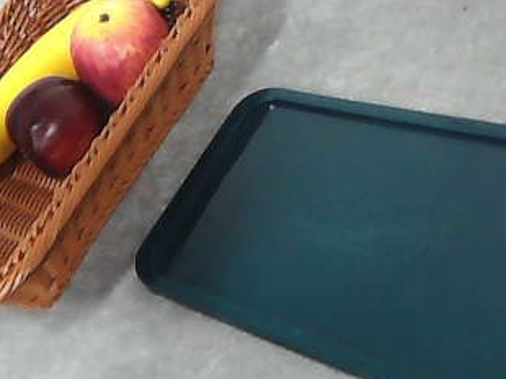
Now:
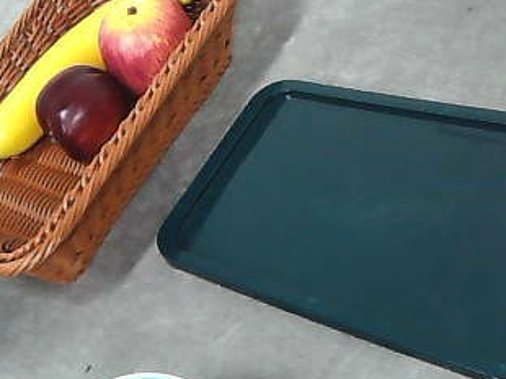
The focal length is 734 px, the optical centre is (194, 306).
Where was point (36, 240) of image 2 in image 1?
[4, 271]
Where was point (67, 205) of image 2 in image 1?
[37, 231]
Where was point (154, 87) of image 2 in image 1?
[128, 101]
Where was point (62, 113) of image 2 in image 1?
[34, 128]
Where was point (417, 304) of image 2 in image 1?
[409, 338]
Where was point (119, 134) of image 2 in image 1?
[92, 154]
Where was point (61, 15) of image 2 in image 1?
[34, 19]
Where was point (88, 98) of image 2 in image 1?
[61, 112]
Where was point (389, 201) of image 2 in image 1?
[379, 222]
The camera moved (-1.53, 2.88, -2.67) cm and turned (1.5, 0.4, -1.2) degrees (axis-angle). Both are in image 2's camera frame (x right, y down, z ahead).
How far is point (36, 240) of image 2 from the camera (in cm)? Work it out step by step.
Same point in image 1: (4, 271)
Lens distortion: small
Without the rotation = (4, 271) rotated by (-1.5, -0.4, 1.2) degrees = (-1, 286)
Parallax in y = 286 - 240 = 46 px
Pixels from centre = 286 - 306 = -20 px
Depth = (focal length * move down - pixels from centre * move ahead) / parallax = (734 * 2.88 - (-20) * (-2.67)) / 46 = (2113.92 - 53.4) / 46 = 2060.52 / 46 = 44.8 cm
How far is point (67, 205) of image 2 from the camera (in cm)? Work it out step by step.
Same point in image 1: (37, 231)
Lens distortion: small
Without the rotation = (37, 231) rotated by (-1.5, -0.4, 1.2) degrees = (33, 247)
Parallax in y = 247 - 205 = 42 px
Pixels from centre = 247 - 306 = -59 px
Depth = (focal length * move down - pixels from centre * move ahead) / parallax = (734 * 2.88 - (-59) * (-2.67)) / 42 = (2113.92 - 157.53) / 42 = 1956.39 / 42 = 46.6 cm
